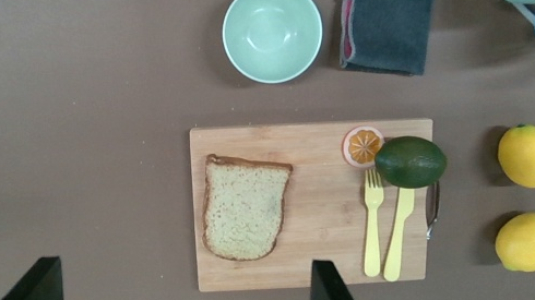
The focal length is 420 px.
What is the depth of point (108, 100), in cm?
57.1
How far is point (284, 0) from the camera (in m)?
0.52
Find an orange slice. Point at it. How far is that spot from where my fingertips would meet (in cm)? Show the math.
Where the fingertips would meet: pixel (190, 269), depth ≈ 16.4 cm
Orange slice: pixel (363, 142), depth ≈ 56.8 cm
Ahead = object depth − fingertip depth = 56.8 − 16.4 = 40.4 cm
Right of the fingertips ≈ 20.5 cm
Down from the fingertips ≈ -2.5 cm
Straight-line distance = √(ahead² + right² + down²) = √(40.4² + 20.5² + (-2.5)²) = 45.4 cm
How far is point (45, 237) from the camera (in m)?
0.60
